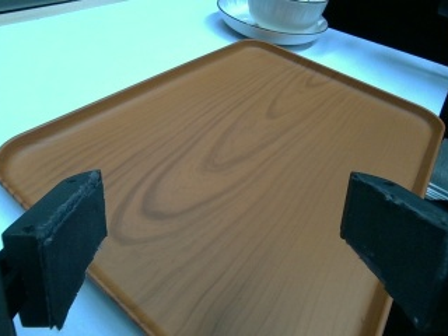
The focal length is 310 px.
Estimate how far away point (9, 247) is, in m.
0.064
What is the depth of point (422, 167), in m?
0.281
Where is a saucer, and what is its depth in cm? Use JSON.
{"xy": [244, 24], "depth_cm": 44.0}
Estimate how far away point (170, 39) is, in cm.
42.7
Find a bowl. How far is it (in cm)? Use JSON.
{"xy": [283, 16], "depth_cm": 42.9}
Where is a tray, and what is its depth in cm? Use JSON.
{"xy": [227, 144], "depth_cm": 27.6}
